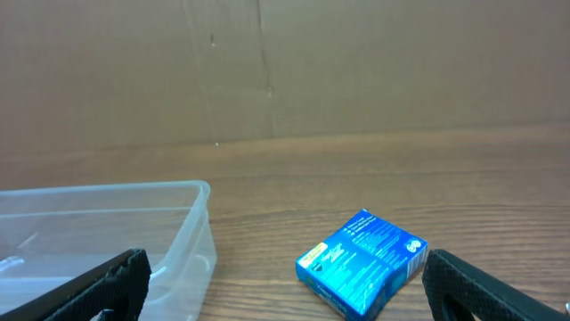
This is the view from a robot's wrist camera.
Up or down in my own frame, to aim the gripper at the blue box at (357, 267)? down
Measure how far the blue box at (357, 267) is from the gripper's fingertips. 203 millimeters
